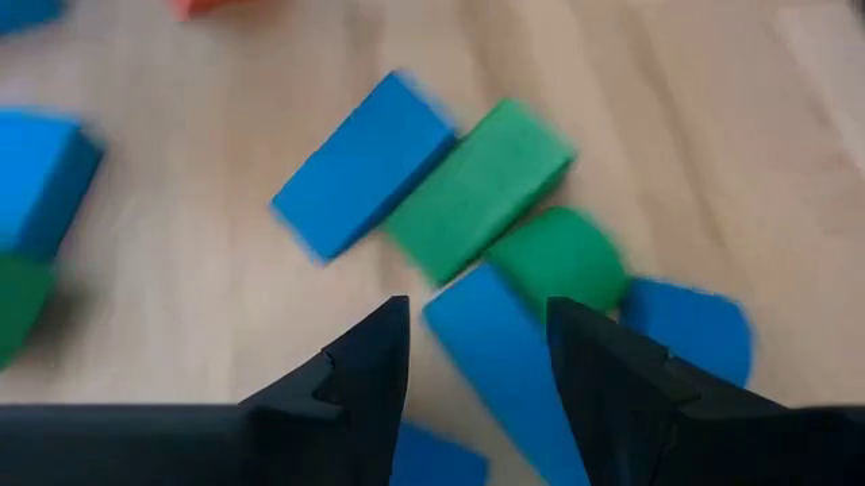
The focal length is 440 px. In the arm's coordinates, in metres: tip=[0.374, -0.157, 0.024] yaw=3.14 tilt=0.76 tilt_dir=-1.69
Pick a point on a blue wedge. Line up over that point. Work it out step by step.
Blue wedge: at (508, 358)
Where the gripper would land: (467, 334)
Offset right in the picture ≈ 0.011 m
Offset up in the picture ≈ -0.007 m
Picture right, in the arm's axes = (cos(yaw), sin(yaw)) = (cos(3.14), sin(3.14)) = (-1.000, 0.002)
Picture up, in the arm's axes = (-sin(yaw), cos(yaw)) = (-0.002, -1.000)
Move = offset right × picture right + offset up × picture up = 0.011 × (-1.000, 0.002) + (-0.007) × (-0.002, -1.000) = (-0.011, 0.007) m
Goal = tip + move = (0.374, -0.157) + (-0.011, 0.007) = (0.363, -0.150) m
Length of the move = √((-0.011)² + 0.007²) = 0.013 m
Lined up before the move (within 0.02 m)? 0.013 < 0.02, so yes
